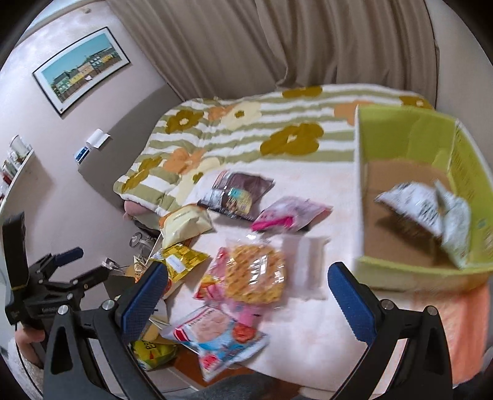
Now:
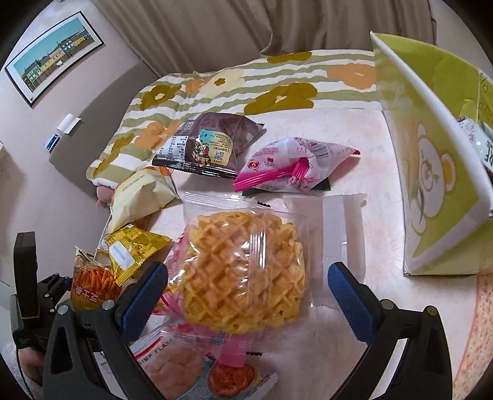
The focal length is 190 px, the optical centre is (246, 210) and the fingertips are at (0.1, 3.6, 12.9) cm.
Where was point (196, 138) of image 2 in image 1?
[228, 192]
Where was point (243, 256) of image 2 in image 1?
[255, 266]
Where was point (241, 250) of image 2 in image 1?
[254, 263]
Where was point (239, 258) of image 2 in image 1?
[253, 267]
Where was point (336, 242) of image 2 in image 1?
[303, 264]
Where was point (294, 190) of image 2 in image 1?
[286, 231]
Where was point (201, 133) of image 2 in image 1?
[232, 190]
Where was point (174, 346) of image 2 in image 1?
[214, 313]
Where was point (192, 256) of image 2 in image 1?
[232, 265]
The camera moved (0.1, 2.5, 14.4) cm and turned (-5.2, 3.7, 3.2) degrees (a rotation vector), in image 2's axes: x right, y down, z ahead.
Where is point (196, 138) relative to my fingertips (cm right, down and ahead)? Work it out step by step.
Same point in image 1: (228, 192)
Lens distortion: too large to triangulate
Estimated depth ~ 21.1 cm
Right of the camera ~ -6.1 cm
Down from the camera ~ -8.7 cm
Offset = (right, down, depth) - fingertips = (-6.1, -8.7, 21.1) - (0.1, 3.6, 12.9) = (-6.2, -12.3, 8.2) cm
Between the fingers? no
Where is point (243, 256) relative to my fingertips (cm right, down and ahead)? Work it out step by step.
Same point in image 1: (255, 266)
Lens distortion: small
Corrected for the turn = (255, 266) rotated by (5.2, -3.7, -3.2) degrees = (245, 247)
Disparity in y = 247 - 256 = -9 px, too small to triangulate
Estimated depth ~ 11.0 cm
Right of the camera = (x - centre x) * depth / focal length = (243 - 246) * 11.0 / 190 = -0.2 cm
Down from the camera = (y - centre y) * depth / focal length = (256 - 210) * 11.0 / 190 = 2.7 cm
Offset = (right, down, depth) - fingertips = (-0.2, 2.7, 11.0) - (0.1, 3.6, 12.9) = (-0.3, -0.9, -1.9) cm
Between the fingers? maybe
